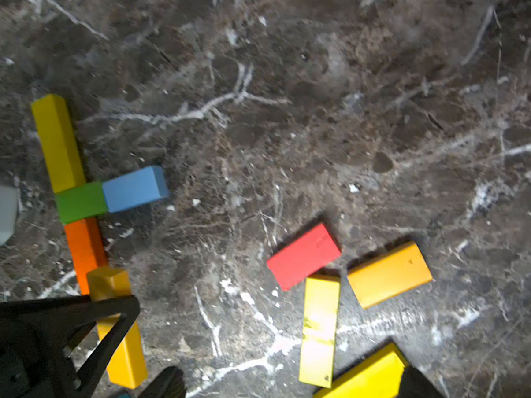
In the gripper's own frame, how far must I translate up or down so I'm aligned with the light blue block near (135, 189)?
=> down by 0.025 m
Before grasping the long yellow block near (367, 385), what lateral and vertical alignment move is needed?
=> right by 0.065 m; down by 0.150 m
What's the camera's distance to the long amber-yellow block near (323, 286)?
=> approximately 0.253 m
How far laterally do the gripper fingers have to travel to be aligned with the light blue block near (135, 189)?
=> left by 0.148 m
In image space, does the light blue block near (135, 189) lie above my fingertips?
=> yes
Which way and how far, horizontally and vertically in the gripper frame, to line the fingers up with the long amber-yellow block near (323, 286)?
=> right by 0.028 m; down by 0.082 m
